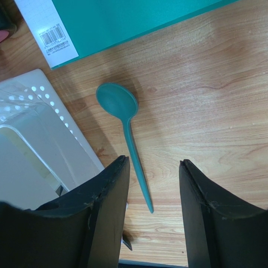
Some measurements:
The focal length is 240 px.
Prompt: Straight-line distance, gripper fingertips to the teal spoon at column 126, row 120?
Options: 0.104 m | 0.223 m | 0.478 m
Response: 0.104 m

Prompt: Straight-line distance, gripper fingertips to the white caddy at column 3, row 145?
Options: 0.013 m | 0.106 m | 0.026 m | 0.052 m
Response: 0.106 m

